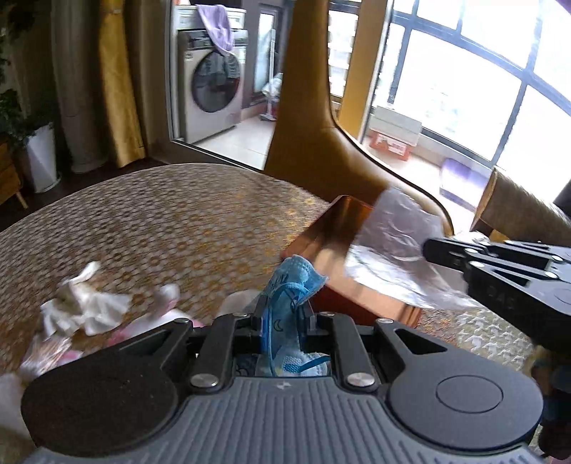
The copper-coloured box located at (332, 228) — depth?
42.1 cm
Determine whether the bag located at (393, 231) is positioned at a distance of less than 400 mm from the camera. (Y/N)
Y
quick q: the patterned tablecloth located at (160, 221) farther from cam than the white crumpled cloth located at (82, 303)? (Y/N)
Y
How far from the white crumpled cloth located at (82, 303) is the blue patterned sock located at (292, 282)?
29.0 cm
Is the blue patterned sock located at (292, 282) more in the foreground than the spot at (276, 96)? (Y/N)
Y
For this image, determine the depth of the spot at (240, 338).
8.7 cm
